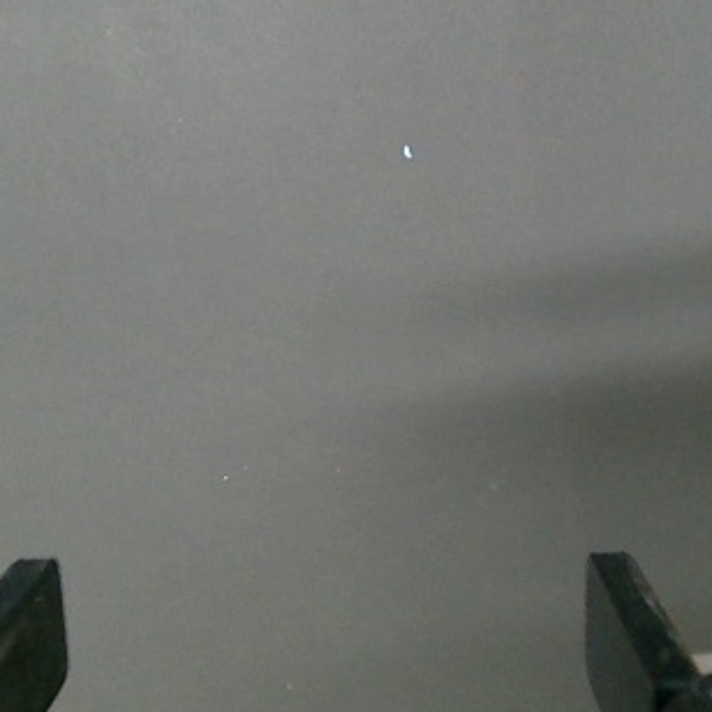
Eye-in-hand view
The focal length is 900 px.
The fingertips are 35 cm off the table.
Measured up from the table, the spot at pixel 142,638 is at 0 cm.
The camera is 50 cm above the table.
